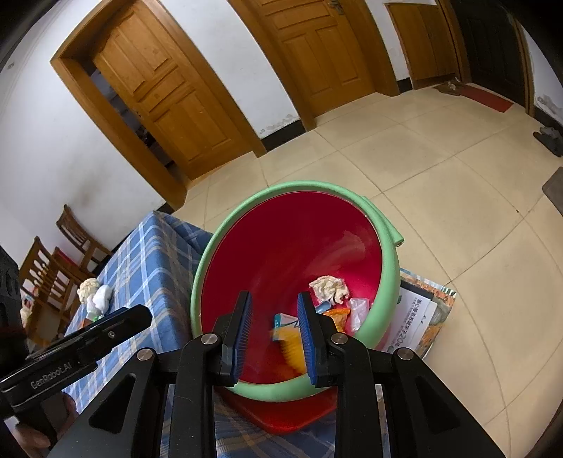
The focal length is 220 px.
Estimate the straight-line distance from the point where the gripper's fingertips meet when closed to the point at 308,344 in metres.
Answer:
0.050

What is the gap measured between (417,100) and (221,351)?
201.0 cm

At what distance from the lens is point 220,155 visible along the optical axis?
1840 mm

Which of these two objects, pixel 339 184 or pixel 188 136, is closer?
pixel 339 184

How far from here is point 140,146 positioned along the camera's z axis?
147.6 centimetres

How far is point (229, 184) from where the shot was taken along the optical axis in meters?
1.606

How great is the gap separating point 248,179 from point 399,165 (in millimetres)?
1007

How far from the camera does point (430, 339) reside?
274 mm

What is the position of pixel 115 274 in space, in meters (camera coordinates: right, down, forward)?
(-0.334, 0.071, 0.355)

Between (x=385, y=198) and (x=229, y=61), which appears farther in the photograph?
(x=229, y=61)

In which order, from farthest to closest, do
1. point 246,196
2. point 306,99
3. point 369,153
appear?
1. point 306,99
2. point 246,196
3. point 369,153

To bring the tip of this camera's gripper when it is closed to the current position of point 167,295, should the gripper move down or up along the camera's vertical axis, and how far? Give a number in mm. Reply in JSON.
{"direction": "down", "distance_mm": 29}

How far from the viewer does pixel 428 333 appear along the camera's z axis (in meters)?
0.281

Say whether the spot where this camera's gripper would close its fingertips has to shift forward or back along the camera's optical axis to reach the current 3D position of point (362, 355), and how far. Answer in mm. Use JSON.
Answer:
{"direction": "back", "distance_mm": 63}

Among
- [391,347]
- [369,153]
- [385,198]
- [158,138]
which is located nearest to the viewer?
[391,347]

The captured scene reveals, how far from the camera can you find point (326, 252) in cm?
35.9

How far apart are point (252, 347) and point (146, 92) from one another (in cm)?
208.7

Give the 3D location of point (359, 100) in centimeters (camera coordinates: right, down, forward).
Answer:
(75.0, -126.1, 156.2)

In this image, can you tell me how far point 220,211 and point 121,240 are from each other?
54.60 inches

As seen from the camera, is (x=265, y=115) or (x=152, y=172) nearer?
(x=265, y=115)

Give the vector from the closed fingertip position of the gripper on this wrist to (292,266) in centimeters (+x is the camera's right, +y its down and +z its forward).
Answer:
(2.7, 0.8, 25.1)

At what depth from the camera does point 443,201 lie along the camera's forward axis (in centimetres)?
68.5

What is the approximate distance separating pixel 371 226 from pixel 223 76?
1.547m

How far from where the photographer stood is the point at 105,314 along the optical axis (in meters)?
0.282

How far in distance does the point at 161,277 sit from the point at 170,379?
0.224m

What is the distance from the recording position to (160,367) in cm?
6.2

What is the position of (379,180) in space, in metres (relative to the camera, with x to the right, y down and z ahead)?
(0.487, -0.285, 0.922)
